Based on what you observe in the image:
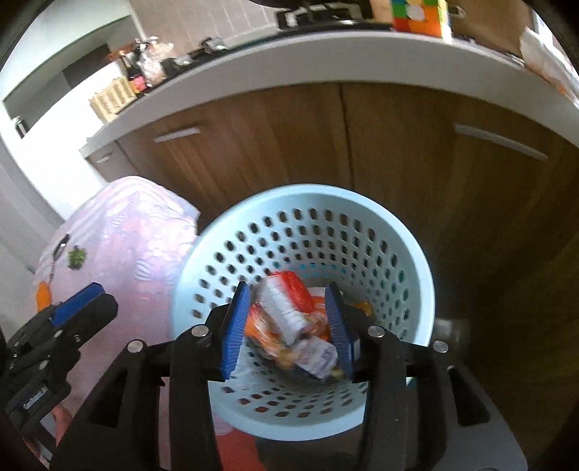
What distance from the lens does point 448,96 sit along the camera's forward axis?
0.484ft

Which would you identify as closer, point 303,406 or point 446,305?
point 303,406

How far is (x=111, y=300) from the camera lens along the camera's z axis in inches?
4.09

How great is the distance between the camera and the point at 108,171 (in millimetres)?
616

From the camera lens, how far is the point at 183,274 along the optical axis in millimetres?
238

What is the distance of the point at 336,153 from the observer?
0.917 feet

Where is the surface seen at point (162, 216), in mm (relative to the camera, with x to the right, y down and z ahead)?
(-169, -25, 265)

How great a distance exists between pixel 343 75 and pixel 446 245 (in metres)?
0.323

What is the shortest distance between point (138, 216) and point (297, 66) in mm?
272

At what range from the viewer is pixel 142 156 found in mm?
454

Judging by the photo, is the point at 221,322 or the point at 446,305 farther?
the point at 446,305

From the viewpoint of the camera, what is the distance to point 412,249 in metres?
0.185

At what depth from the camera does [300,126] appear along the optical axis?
0.263m

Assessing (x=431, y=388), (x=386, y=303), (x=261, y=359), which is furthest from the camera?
(x=261, y=359)

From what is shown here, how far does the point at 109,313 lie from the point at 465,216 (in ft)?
1.374

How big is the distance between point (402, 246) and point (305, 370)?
0.713 feet

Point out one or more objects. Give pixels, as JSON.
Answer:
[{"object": "orange-handled utensil", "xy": [42, 295]}]

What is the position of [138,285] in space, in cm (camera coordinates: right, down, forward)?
(-15.9, 5.2, 19.2)
